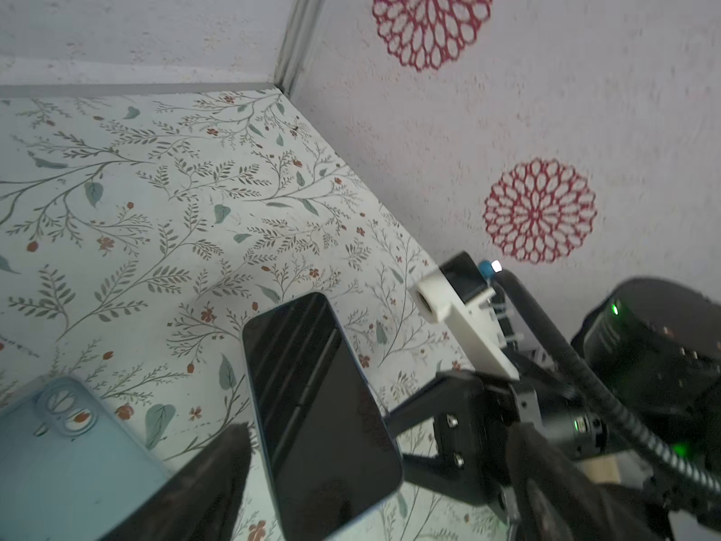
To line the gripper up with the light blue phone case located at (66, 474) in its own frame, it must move 12.4 centimeters down.
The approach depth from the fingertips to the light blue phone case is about 6.7 centimeters.
